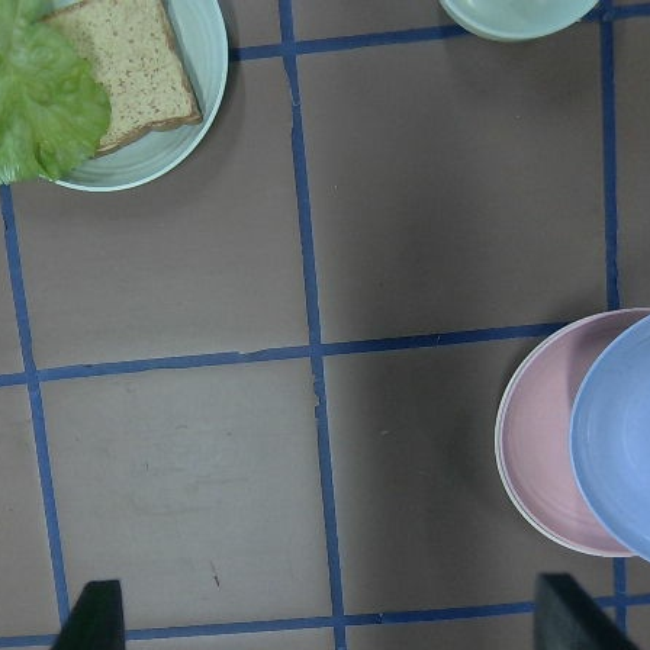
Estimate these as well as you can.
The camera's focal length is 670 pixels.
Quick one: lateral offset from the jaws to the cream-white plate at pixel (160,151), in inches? Looks like 4.1 inches to the left.
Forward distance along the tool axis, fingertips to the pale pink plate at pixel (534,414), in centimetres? The pale pink plate at pixel (534,414): 38.9 centimetres.
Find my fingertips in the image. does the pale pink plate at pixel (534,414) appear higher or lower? The pale pink plate at pixel (534,414) is higher in the image.
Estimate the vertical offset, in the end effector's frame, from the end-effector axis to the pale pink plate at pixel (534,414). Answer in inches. Move the gripper 1.5 inches down.
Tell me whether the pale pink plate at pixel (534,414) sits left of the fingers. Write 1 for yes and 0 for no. 0
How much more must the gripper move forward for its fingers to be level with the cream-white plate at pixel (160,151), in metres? Around 0.395 metres forward.
